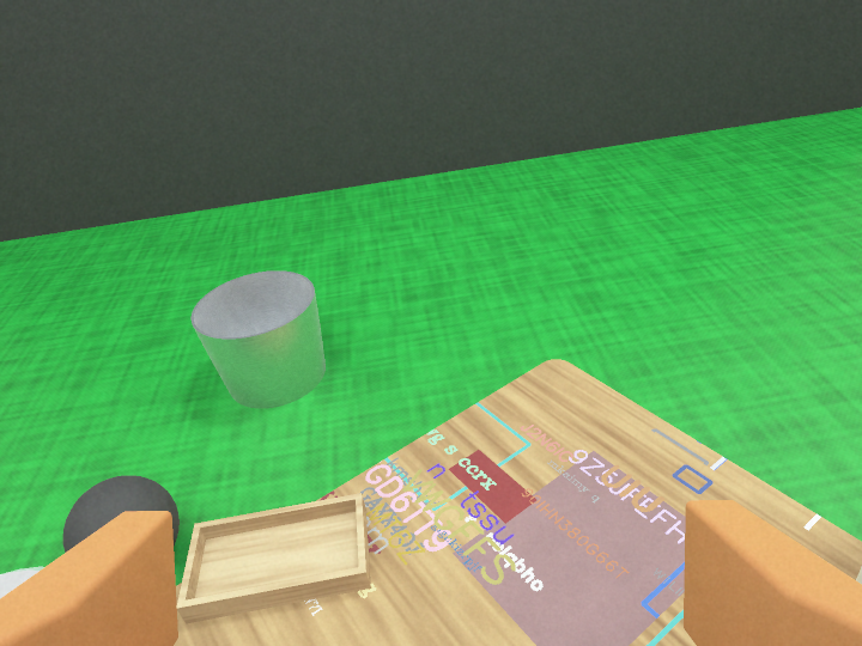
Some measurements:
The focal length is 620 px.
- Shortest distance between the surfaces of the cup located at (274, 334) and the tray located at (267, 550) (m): 0.080
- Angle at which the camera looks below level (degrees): 35
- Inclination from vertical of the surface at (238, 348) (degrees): 4
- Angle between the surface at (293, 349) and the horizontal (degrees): 85
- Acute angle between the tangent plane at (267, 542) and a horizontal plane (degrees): 0
